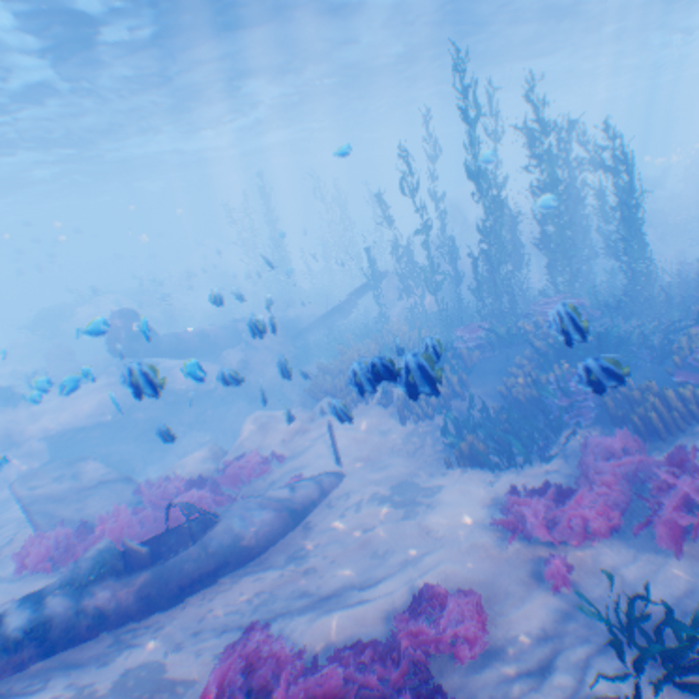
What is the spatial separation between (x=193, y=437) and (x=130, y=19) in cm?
1464

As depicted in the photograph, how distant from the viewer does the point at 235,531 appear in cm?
1028

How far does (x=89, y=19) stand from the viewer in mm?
19077

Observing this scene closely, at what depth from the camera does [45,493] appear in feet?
45.6

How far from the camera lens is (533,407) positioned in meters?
12.4

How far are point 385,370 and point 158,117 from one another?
31.6m

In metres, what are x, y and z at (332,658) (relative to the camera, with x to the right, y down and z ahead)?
(-0.12, 3.24, 6.80)

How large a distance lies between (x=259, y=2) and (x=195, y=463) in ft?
49.9

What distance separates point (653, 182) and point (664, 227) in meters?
16.5

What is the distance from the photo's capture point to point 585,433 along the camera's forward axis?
10501 millimetres

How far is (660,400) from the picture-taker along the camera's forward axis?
399 inches

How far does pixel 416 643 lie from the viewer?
282 inches

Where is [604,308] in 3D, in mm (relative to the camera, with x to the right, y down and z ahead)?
(6959, -1134, 15483)

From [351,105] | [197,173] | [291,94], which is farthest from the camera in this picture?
[197,173]

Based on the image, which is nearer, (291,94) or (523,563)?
(523,563)

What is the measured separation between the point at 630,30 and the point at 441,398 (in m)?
31.8

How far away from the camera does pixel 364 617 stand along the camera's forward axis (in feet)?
26.9

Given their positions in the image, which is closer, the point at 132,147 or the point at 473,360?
the point at 473,360

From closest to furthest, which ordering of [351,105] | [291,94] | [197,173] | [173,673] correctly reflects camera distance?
[173,673] < [291,94] < [351,105] < [197,173]

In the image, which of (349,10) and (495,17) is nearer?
(349,10)

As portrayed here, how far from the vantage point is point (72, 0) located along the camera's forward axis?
57.6ft

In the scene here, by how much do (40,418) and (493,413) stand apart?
675 inches

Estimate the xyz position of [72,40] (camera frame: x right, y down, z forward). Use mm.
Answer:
(-9199, -10497, 20581)
